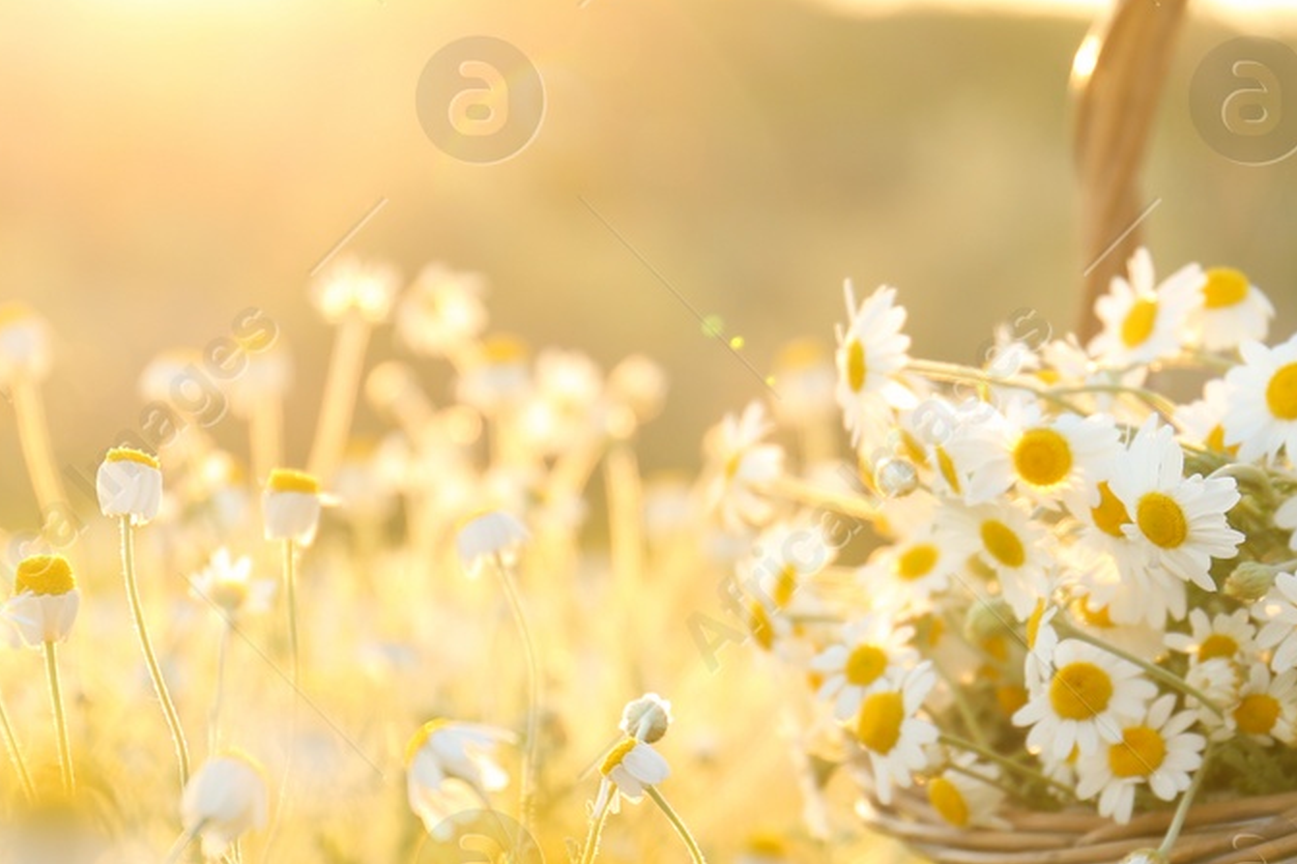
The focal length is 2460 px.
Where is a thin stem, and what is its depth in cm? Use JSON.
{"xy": [145, 646], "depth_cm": 57.9}
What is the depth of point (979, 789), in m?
0.671
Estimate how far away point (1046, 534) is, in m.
0.645
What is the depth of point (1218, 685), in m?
0.618
